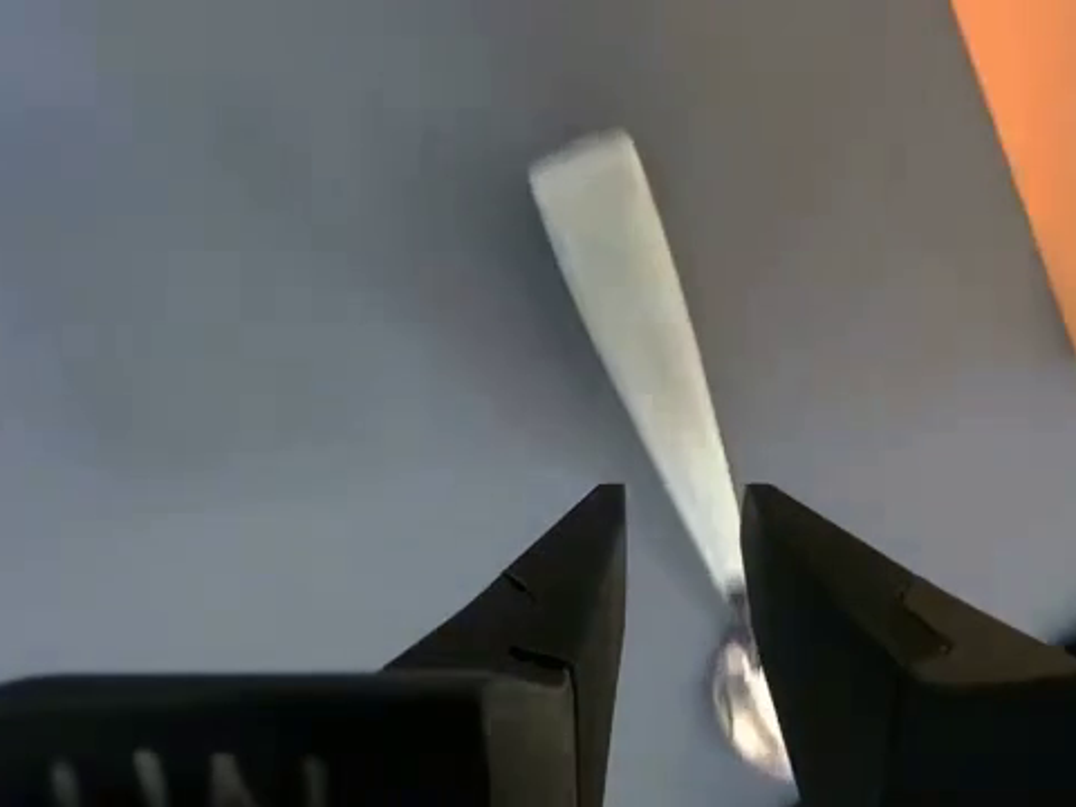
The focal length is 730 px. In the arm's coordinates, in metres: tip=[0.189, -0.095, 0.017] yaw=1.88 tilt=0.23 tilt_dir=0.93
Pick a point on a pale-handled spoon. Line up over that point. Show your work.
Pale-handled spoon: at (639, 337)
Spot straight below the gripper: (673, 447)
Offset right in the image ≈ -0.006 m
Offset up in the image ≈ 0.021 m
Image right, in the arm's axes = (cos(yaw), sin(yaw)) = (cos(1.88), sin(1.88)) = (-0.304, 0.953)
Image up, in the arm's axes = (-sin(yaw), cos(yaw)) = (-0.953, -0.304)
Move = offset right × image right + offset up × image up = -0.006 × (-0.304, 0.953) + 0.021 × (-0.953, -0.304) = (-0.018, -0.012) m
Goal = tip + move = (0.189, -0.095) + (-0.018, -0.012) = (0.171, -0.107) m
Distance to move = √((-0.018)² + (-0.012)²) = 0.022 m
Lined up to begin with (within 0.02 m)? 0.022 ≥ 0.02, so no
